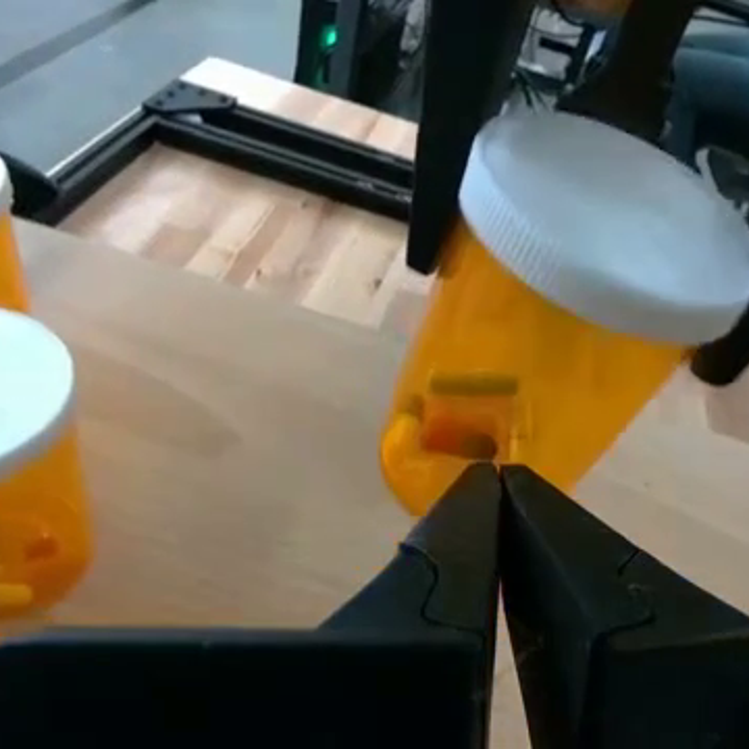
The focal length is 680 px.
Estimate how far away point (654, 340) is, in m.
0.10
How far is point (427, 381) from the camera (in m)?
0.13
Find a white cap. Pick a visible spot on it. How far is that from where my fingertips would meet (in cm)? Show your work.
Where the fingertips would meet: at (509, 497), depth ≈ 11.0 cm
White cap: at (593, 215), depth ≈ 10.1 cm
Ahead = object depth − fingertip depth = 10.1 − 11.0 = -0.9 cm
Right of the fingertips ≈ 1.2 cm
Down from the fingertips ≈ -4.4 cm
Distance = √(ahead² + right² + down²) = √((-0.9)² + 1.2² + (-4.4)²) = 4.6 cm
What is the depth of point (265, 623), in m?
0.17
